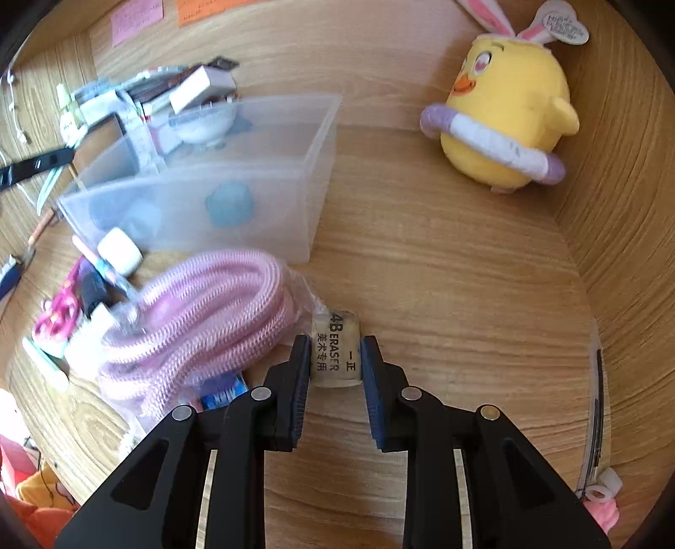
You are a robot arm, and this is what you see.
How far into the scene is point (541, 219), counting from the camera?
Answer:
0.20 m
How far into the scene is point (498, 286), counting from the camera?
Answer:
0.16 m
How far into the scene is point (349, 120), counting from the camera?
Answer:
0.33 m
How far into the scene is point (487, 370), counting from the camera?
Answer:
0.12 m
